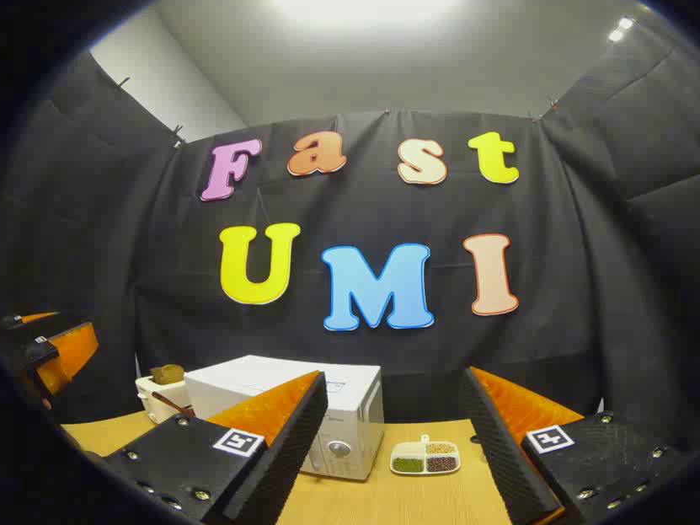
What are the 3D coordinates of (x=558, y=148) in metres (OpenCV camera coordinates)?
(0.817, -0.533, 0.755)

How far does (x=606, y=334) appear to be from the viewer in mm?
512

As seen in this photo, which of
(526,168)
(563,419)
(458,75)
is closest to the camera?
(563,419)

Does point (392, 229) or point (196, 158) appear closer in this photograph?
point (392, 229)

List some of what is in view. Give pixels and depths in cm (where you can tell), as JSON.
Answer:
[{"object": "microwave oven", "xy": [357, 407], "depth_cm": 39.8}, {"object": "table", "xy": [391, 512]}]

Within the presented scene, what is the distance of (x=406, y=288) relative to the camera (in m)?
0.875

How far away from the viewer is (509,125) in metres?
0.951

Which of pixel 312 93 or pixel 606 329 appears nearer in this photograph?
pixel 606 329

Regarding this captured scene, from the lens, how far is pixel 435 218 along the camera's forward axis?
3.028 ft

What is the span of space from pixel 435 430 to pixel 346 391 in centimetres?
38.2

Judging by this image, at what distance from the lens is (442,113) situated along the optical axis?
1064 mm

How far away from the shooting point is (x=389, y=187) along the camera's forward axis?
0.994 meters

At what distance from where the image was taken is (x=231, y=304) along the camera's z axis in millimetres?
967

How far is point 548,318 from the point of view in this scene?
0.706 metres

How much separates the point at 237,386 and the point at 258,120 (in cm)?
286.8

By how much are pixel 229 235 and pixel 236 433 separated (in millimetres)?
1081

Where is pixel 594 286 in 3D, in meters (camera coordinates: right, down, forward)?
(0.780, 0.094, 0.606)

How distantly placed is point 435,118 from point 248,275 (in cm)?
114.0
